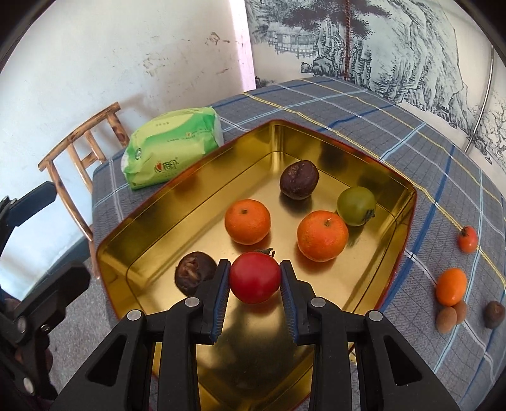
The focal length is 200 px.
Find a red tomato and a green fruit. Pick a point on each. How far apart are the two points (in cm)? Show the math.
Red tomato: at (255, 277), depth ~ 10.2 cm
Green fruit: at (356, 205), depth ~ 14.9 cm
Difference across the image ~ 9.6 cm
Depth difference = 14.9 - 10.2 = 4.7 cm
Distance = sqrt(difference across the image**2 + depth difference**2) = sqrt(9.6**2 + 4.7**2) = 10.7 cm
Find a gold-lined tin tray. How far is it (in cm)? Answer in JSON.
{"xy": [364, 164], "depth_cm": 16.7}
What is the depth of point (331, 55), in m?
0.483
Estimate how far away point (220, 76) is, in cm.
79.8
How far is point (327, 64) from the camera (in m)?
0.523
